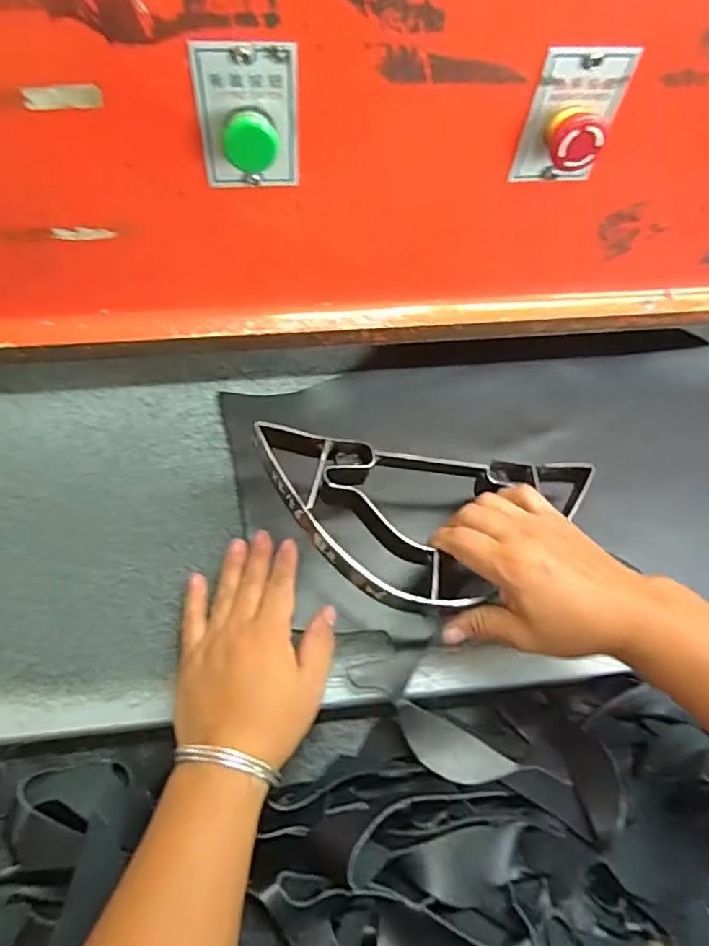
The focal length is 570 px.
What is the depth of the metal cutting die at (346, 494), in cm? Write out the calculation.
Edge pixels: (253, 432), (593, 477)
True size: about 24.5 cm
Apparent size = sqrt((593 - 253)^2 + (477 - 432)^2) = 343 px
Distance = focal length * true size / apparent size = 570 * 24.5 / 343 = 40.7 cm
